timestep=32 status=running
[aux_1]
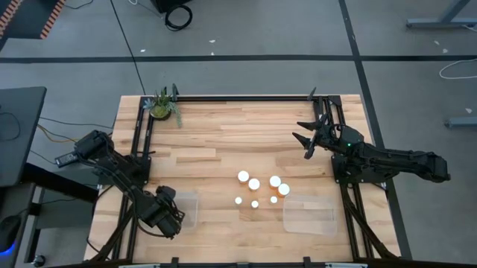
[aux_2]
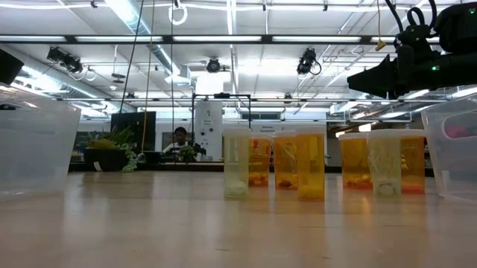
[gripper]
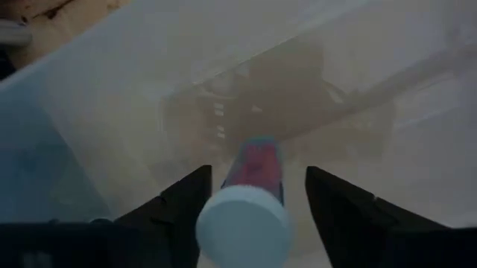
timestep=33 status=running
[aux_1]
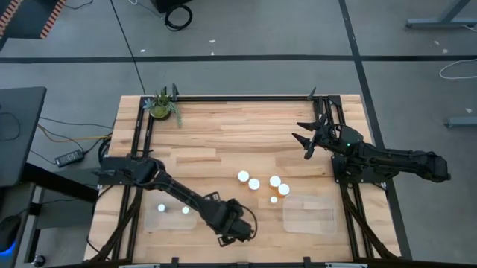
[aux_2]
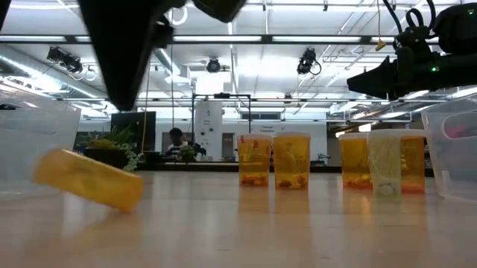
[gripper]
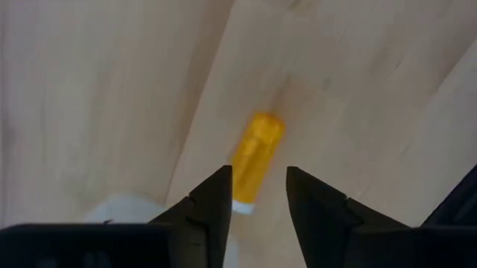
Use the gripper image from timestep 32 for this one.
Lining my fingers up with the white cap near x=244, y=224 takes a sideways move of 9 millimeters left.
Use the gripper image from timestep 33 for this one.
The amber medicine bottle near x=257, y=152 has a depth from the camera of 170 millimeters.
